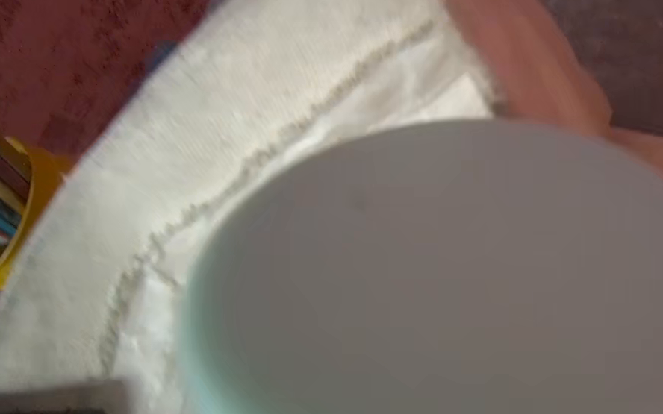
Estimate the camera's range to point (30, 130).
Answer: 51.6 centimetres
How far is point (39, 341) from me, looking through this camera?
Answer: 16.6 centimetres
camera to point (16, 403) distance pls
Answer: 17.1 centimetres
What distance is point (36, 11) from the camera at?
Answer: 49.6 centimetres
What's the depth of point (205, 150) in this frame?
Answer: 14.0 centimetres
what is the distance from camera to point (616, 17) minus the distance to point (51, 265)
Answer: 11.4 centimetres
Length of the straight line joining point (30, 130) and point (16, 403)?
Answer: 39.6 centimetres
Measure point (51, 265) to point (616, 17), straight line.
Answer: 29.8 centimetres
